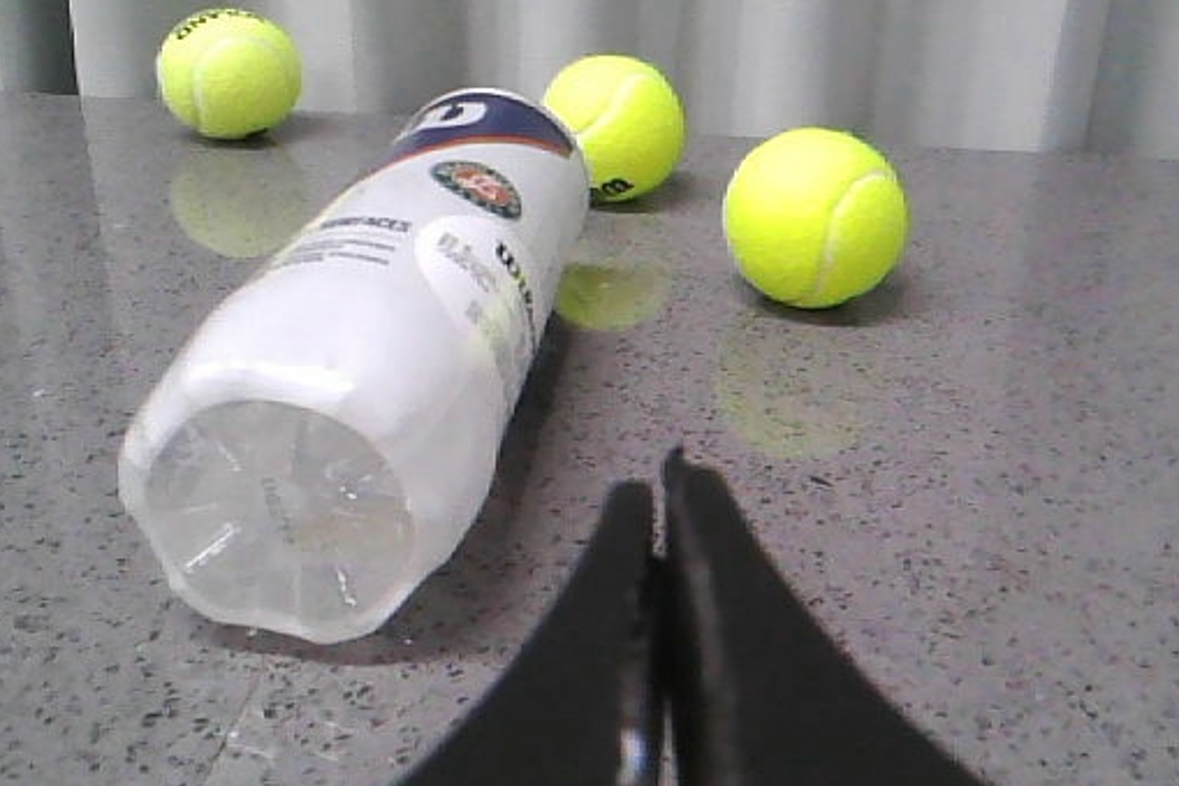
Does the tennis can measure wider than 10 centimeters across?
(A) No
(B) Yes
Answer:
A
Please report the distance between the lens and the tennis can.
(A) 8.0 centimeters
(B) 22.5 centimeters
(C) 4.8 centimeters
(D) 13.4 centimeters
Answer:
B
